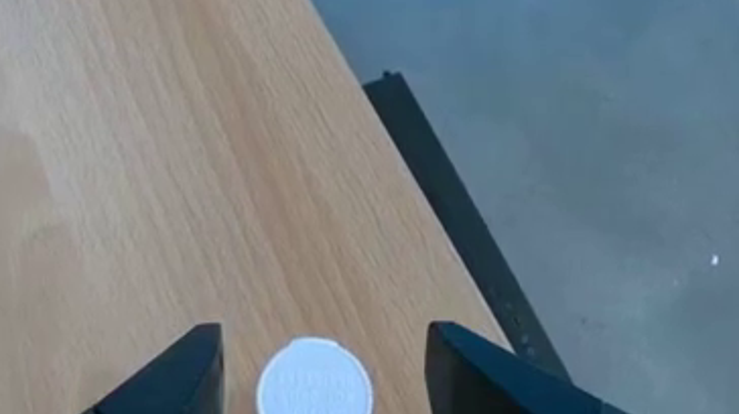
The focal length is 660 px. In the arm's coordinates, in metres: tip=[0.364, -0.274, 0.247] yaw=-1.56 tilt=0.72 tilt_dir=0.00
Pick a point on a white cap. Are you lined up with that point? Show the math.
White cap: at (315, 386)
Spot straight below the gripper: (319, 385)
Offset right in the picture ≈ -0.001 m
Offset up in the picture ≈ 0.000 m
Picture right, in the arm's axes = (cos(yaw), sin(yaw)) = (cos(-1.56), sin(-1.56)) = (0.011, -1.000)
Picture up, in the arm's axes = (-sin(yaw), cos(yaw)) = (1.000, 0.011)
Move = offset right * picture right + offset up * picture up = -0.001 * (0.011, -1.000) + 0.000 * (1.000, 0.011) = (0.000, 0.001) m
New position = tip + move = (0.364, -0.274) + (0.000, 0.001) = (0.364, -0.273) m
Distance to move = sqrt(0.000^2 + 0.001^2) = 0.001 m
Lined up (within 0.02 m)? 0.001 < 0.02, so yes
